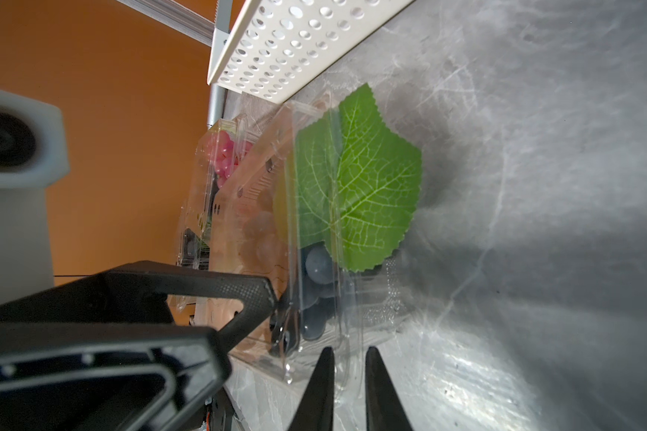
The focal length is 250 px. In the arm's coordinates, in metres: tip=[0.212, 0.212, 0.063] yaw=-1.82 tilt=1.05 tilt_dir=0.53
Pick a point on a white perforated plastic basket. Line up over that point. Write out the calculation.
White perforated plastic basket: at (289, 38)
Spot straight below the gripper: (435, 338)
Offset right in the picture ≈ -0.084 m
Offset up in the picture ≈ 0.205 m
Picture right, in the arm's axes = (cos(yaw), sin(yaw)) = (cos(-1.82), sin(-1.82)) = (-0.247, -0.969)
Picture up, in the arm's axes = (-sin(yaw), cos(yaw)) = (0.969, -0.247)
Move = offset right × picture right + offset up × picture up = -0.084 × (-0.247, -0.969) + 0.205 × (0.969, -0.247) = (0.219, 0.031) m
Target = tip + move = (0.212, 0.212) + (0.219, 0.031) = (0.431, 0.243) m
Length of the move = √(0.219² + 0.031²) = 0.221 m
Lined up before the move (within 0.02 m)? 0.221 ≥ 0.02, so no
